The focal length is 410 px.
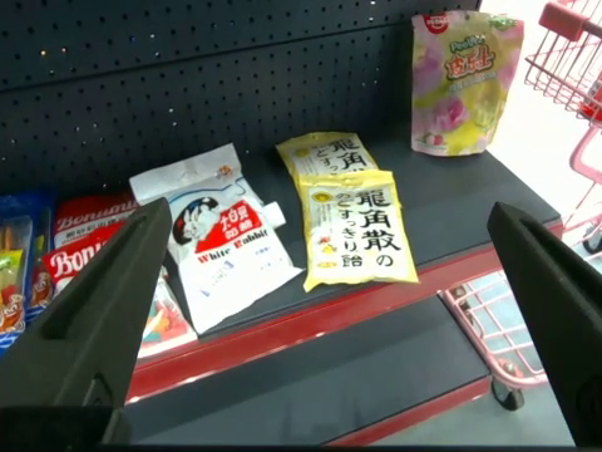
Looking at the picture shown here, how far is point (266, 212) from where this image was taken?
0.518 meters

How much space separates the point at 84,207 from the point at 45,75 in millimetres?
171

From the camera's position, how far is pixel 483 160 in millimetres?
649

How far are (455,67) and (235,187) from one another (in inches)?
14.02

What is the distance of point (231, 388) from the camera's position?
0.773 m

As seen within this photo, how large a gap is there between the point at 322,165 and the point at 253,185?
0.104m

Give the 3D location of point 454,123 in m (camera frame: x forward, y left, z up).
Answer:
(0.615, -0.228, 0.152)

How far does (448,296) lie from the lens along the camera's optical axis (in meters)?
0.899

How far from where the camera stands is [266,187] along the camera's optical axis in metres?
0.592

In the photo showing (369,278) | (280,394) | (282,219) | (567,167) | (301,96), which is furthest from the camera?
(567,167)

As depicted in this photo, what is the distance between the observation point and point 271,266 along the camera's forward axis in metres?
0.473

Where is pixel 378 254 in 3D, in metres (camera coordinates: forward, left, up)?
(0.482, -0.090, -0.034)

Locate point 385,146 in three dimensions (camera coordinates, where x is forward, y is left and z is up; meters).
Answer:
(0.662, -0.135, 0.127)

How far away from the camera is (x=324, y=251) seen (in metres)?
0.484

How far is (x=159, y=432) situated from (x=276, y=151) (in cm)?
53.1

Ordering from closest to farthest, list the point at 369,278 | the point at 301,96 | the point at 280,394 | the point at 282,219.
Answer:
the point at 369,278 → the point at 282,219 → the point at 301,96 → the point at 280,394

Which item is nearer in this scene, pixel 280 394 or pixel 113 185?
pixel 113 185

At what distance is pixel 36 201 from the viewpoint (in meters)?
0.535

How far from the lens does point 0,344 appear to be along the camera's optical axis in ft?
1.303

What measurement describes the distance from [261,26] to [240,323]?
1.203 ft

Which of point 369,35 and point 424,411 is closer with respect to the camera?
point 369,35

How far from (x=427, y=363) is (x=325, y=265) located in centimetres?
46.5

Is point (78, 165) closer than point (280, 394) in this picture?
Yes
